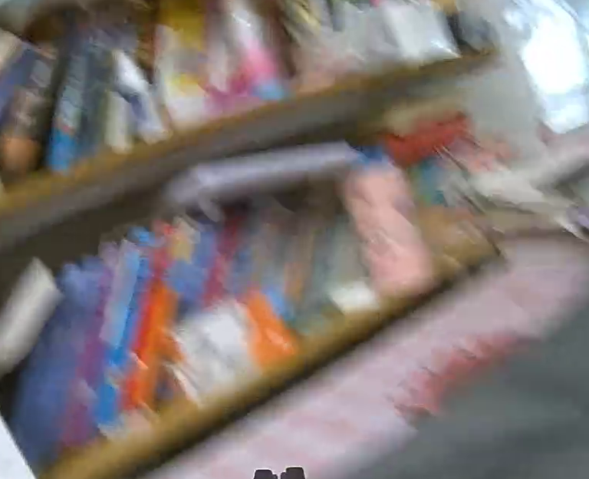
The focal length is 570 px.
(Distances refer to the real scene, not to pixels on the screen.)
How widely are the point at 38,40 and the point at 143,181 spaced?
0.731 ft

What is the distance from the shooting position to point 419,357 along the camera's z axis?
60.8 cm

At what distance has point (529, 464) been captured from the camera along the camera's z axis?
0.341 meters

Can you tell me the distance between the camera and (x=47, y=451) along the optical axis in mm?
558

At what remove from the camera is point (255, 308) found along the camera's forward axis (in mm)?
649

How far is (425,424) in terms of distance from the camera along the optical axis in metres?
0.464

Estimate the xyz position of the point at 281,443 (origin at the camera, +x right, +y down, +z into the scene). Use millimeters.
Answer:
(-12, 195, 526)

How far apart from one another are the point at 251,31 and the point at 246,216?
0.243m

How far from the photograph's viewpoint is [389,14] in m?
0.759

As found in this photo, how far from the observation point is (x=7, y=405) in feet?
1.806

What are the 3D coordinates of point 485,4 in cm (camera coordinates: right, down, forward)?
(32.5, -41.9, 90.2)

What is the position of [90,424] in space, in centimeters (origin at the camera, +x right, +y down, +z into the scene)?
(-23.0, 20.1, 58.7)

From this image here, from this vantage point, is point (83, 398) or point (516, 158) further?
point (516, 158)

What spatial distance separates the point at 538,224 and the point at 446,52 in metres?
0.288

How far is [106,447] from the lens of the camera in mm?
568

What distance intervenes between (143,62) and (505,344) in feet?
1.733

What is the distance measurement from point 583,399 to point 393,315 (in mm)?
350

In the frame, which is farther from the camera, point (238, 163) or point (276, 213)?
point (276, 213)

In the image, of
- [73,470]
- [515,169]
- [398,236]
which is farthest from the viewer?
[515,169]

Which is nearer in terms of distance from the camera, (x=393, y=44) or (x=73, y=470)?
(x=73, y=470)

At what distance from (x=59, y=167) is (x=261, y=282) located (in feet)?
0.931

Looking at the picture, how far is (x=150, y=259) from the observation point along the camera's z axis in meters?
0.650

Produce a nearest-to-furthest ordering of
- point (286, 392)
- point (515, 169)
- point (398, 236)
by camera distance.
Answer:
point (286, 392), point (398, 236), point (515, 169)
